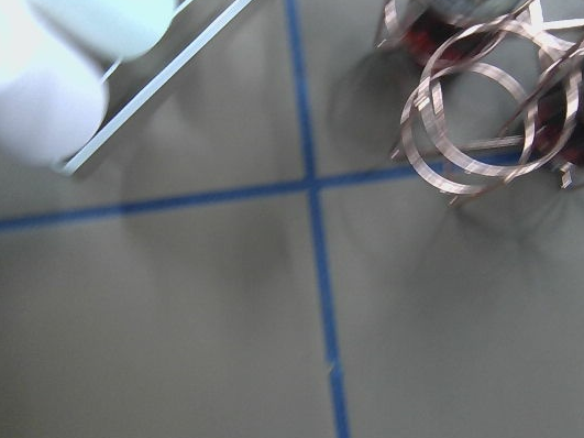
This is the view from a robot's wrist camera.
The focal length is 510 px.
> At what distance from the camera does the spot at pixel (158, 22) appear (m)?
0.308 m or so.
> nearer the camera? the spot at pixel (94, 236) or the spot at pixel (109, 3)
The closer one is the spot at pixel (109, 3).
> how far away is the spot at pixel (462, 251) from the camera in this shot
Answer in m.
0.380 m from the camera.
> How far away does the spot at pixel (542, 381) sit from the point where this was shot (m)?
I'd say 0.365 m.
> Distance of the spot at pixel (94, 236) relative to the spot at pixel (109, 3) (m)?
Estimated: 0.185 m.
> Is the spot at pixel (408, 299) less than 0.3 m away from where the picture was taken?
No.
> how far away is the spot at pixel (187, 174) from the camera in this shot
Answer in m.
Close to 0.396 m.
